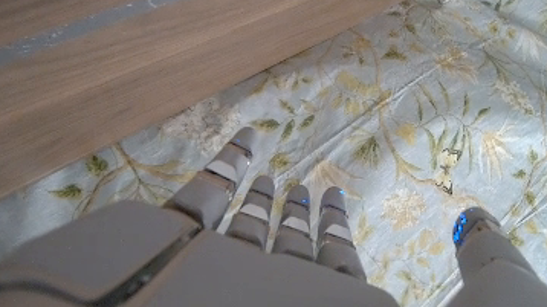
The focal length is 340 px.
[INFO] the spot at pixel (449,84) z distance from camera (cm): 65
[INFO] sensor-to-spot at pixel (329,170) distance (cm): 57
[INFO] Distance (the spot at pixel (239,84), the spot at pixel (292,67)) (cm): 10
